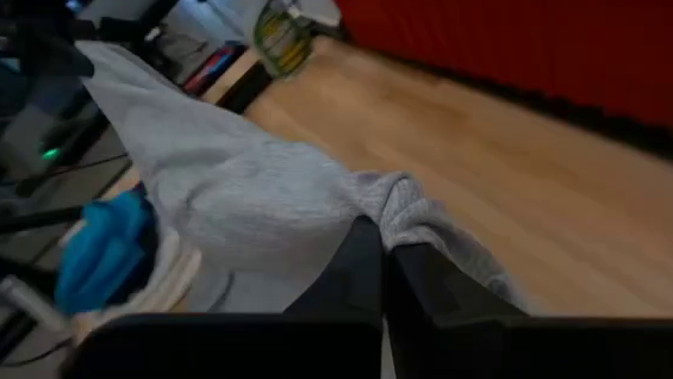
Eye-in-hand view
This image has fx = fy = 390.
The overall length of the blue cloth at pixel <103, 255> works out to 7.6 inches.
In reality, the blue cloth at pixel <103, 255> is 4.1 inches wide.
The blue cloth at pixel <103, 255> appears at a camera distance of 21.6 inches.
